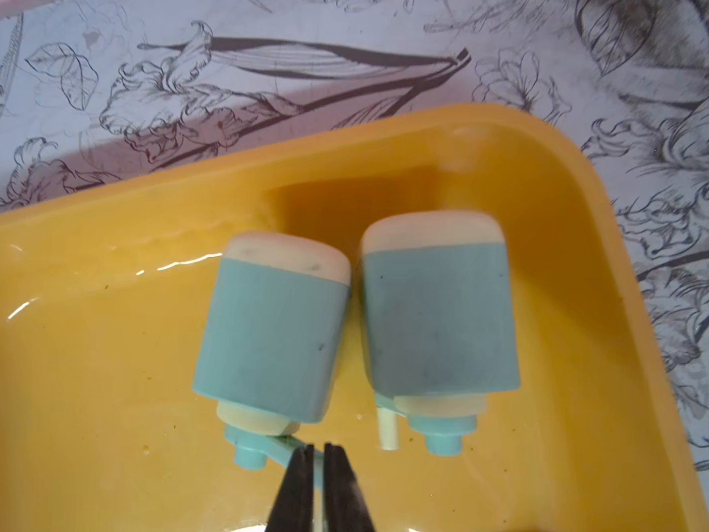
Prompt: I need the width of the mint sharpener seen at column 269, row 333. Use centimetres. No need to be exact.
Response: 5

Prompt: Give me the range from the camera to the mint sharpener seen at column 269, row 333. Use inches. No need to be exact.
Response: 5

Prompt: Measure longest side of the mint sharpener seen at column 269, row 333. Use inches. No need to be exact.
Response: 3

